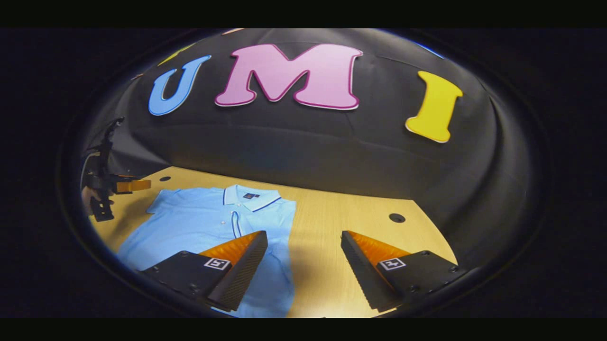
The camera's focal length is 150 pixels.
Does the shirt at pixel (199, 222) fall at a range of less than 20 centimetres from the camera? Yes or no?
no

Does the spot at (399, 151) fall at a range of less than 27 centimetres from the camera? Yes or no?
no

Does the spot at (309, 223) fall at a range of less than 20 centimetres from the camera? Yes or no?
no

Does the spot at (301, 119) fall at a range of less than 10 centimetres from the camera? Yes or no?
no

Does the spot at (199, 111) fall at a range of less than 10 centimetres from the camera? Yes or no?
no

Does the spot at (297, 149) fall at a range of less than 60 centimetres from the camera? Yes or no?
yes

